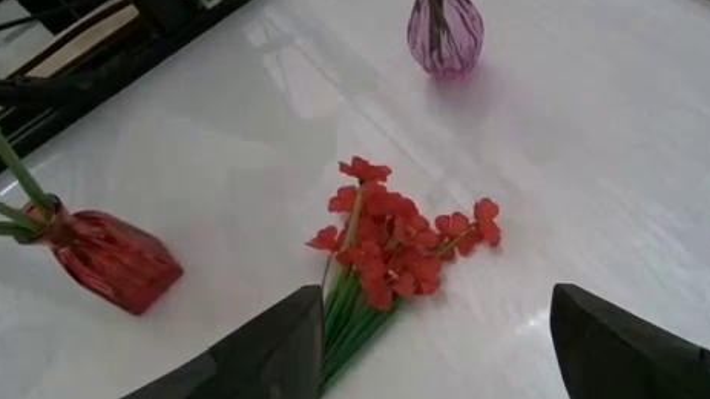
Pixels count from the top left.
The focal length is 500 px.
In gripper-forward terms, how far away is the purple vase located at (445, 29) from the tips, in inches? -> 12.5 inches or so.
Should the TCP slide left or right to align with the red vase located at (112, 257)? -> Left.
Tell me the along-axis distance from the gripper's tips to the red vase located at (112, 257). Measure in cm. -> About 23.1 centimetres along the axis.
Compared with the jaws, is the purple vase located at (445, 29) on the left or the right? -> Right!
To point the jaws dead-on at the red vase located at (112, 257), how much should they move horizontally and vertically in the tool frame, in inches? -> In gripper coordinates, pointing the fingers straight at the red vase located at (112, 257) calls for a shift of 8.5 inches to the left and 3.7 inches down.
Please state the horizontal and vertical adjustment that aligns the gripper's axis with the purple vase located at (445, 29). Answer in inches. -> It's 1.1 inches to the right and 2.4 inches up.
